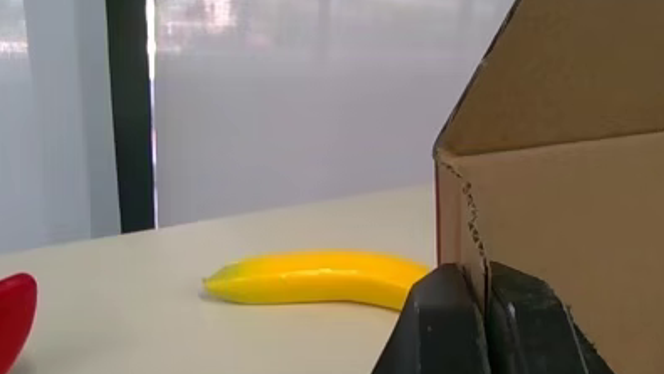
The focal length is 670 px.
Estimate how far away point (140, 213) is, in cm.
72.7
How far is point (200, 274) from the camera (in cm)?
49.9
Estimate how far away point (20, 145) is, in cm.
64.8
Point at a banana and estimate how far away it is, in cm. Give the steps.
Pixel: (321, 275)
Edges: (314, 300), (316, 250)
Span in the image = √((316 − 314)² + (300 − 250)²) = 50 px
True span ≈ 3.6 cm
Depth = focal length × true span ÷ span in the image = 670 × 3.6 ÷ 50 = 48.2 cm
